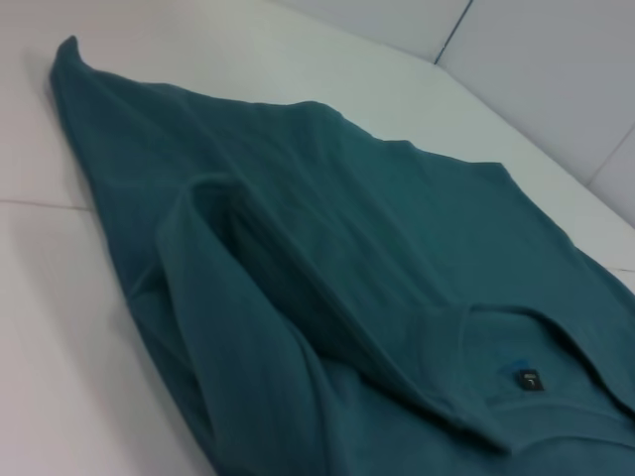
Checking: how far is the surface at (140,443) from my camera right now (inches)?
9.0 inches, roughly.
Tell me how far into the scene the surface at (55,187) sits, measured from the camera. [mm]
Roughly 329 millimeters.
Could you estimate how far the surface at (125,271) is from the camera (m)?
Looks like 0.298 meters.
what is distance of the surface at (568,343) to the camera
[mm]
Close to 449 millimeters.
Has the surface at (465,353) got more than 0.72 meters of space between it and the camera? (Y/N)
N
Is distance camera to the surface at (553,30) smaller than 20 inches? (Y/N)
N
